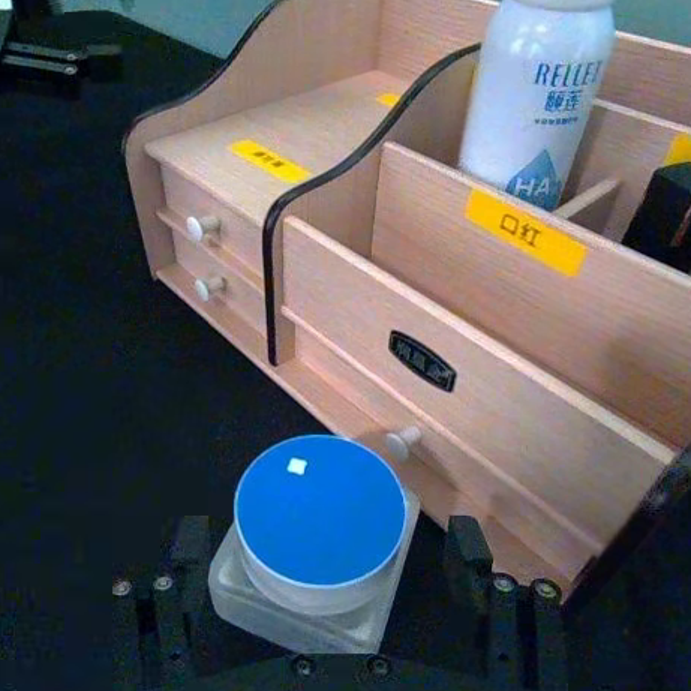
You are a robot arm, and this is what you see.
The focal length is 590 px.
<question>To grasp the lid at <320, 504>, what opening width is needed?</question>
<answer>5.2 cm</answer>
